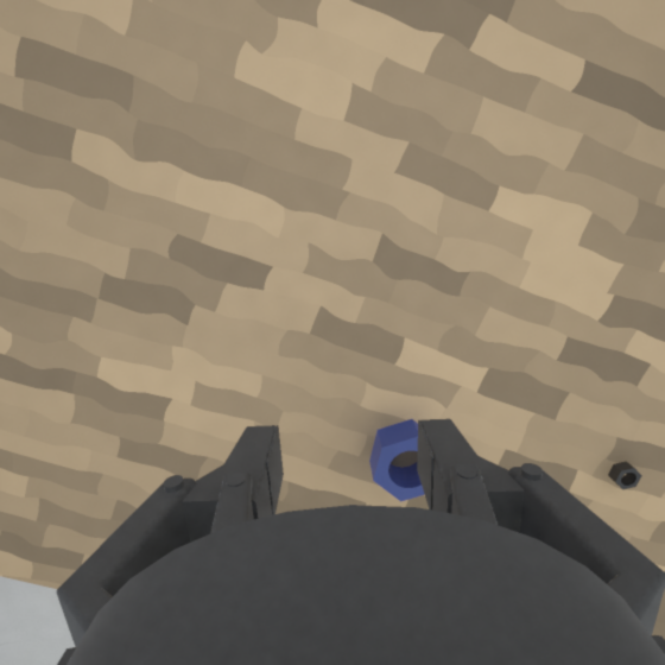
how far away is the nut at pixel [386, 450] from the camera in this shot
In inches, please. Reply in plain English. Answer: Looking through the camera, the nut at pixel [386, 450] is about 5.8 in away.
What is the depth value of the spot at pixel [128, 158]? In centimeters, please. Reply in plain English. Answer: From the viewpoint of this photo, the spot at pixel [128, 158] is 13.1 cm away.
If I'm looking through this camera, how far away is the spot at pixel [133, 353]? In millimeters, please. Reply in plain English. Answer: The depth of the spot at pixel [133, 353] is 150 mm.
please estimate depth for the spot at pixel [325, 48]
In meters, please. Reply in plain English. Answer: Looking through the camera, the spot at pixel [325, 48] is about 0.123 m away.
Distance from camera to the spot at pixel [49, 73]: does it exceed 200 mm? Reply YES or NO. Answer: NO
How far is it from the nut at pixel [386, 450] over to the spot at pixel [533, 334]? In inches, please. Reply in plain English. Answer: The distance from the nut at pixel [386, 450] to the spot at pixel [533, 334] is 2.8 in.
